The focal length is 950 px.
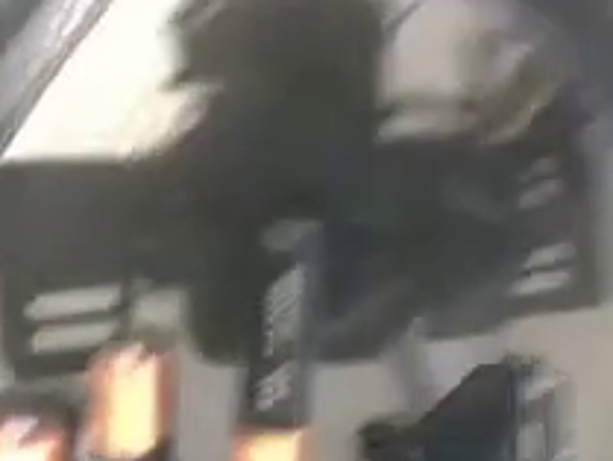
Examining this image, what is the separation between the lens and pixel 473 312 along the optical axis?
158 millimetres

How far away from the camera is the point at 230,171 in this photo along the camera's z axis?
154 mm

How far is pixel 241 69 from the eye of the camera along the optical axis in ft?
0.495

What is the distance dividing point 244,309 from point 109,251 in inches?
0.88

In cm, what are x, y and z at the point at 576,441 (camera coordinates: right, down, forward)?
(4.8, 3.8, 16.3)

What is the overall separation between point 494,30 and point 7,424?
0.324ft

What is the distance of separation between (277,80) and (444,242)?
3.7cm

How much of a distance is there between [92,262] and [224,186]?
2.3 centimetres

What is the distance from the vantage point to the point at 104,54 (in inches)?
5.92

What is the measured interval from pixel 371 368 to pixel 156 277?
0.037 metres

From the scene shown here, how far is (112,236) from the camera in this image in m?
0.155

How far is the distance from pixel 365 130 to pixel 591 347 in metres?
0.054

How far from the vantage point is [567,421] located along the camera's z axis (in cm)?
16.3

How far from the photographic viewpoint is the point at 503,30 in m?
0.150

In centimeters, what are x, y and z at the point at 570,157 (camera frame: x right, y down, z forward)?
(4.4, -1.2, 15.4)

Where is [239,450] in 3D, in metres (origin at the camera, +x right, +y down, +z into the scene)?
(-0.010, 0.036, 0.162)

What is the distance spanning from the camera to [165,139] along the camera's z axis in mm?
152

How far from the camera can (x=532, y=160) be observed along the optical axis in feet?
0.505
